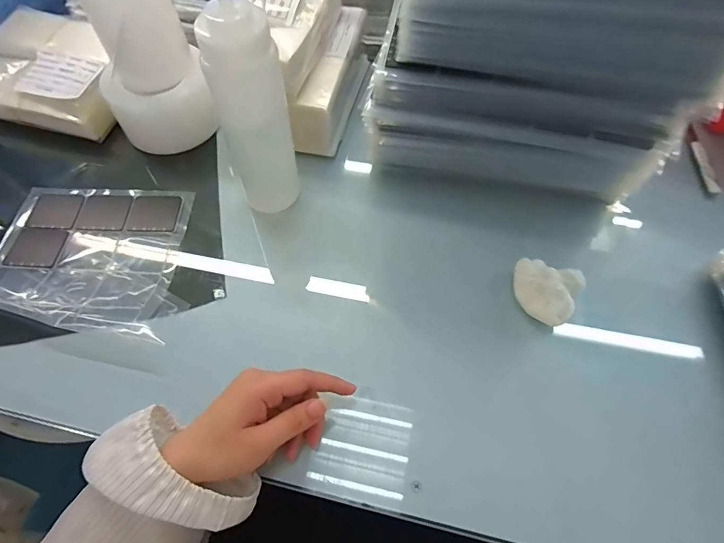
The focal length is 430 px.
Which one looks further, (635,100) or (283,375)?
(635,100)

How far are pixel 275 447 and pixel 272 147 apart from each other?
274 millimetres

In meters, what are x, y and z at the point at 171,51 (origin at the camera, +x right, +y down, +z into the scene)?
(-0.213, -0.244, 0.461)

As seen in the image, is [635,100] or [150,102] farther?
[150,102]

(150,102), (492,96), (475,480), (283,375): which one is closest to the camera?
(283,375)

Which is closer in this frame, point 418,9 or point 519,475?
point 418,9

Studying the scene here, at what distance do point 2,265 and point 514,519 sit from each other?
0.63 meters

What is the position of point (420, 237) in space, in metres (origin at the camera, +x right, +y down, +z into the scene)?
(0.076, -0.045, 0.574)

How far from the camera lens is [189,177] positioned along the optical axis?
0.53m

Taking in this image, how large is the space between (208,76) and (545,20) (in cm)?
27.9

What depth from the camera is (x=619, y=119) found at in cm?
39.9

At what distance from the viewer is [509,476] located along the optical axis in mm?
525

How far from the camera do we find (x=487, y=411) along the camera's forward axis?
56.7 centimetres

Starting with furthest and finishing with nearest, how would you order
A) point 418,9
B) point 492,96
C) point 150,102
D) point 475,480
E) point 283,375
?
1. point 475,480
2. point 150,102
3. point 492,96
4. point 418,9
5. point 283,375

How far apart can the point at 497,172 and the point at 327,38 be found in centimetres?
25.0

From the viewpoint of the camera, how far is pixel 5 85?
50.0cm

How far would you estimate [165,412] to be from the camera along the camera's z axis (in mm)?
348

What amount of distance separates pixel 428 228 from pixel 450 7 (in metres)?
0.26

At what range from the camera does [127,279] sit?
0.43 meters

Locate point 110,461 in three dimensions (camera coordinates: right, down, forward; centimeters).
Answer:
(-18.5, 13.9, 29.7)

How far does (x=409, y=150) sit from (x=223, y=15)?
0.22 m

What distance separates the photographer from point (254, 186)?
0.45 m

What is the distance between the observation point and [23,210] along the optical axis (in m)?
0.48
